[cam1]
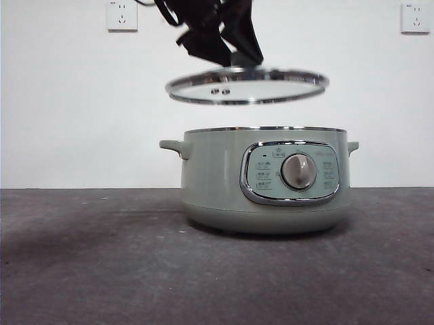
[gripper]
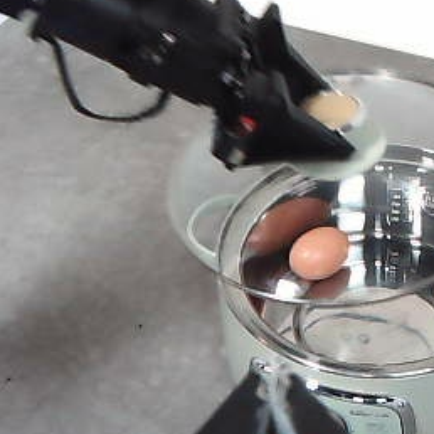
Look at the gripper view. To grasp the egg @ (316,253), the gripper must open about 5.3 centimeters.
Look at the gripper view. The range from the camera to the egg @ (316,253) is 63.1 centimeters.
